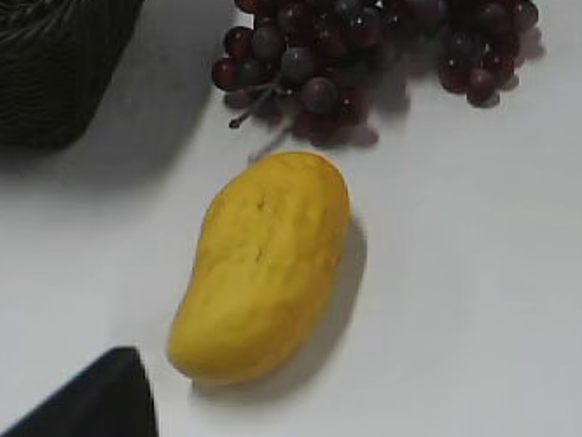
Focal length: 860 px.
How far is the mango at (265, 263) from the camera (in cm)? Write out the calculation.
True size ≈ 10.9 cm
Endpoints: (230, 383), (299, 152)
Size in the image = √((299 - 230)² + (383 - 152)²) = 241 px
Depth = focal length × true size / size in the image = 860 × 10.9 / 241 = 38.9 cm
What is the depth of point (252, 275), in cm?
34.8
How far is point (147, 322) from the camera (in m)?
0.387
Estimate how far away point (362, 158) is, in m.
0.451
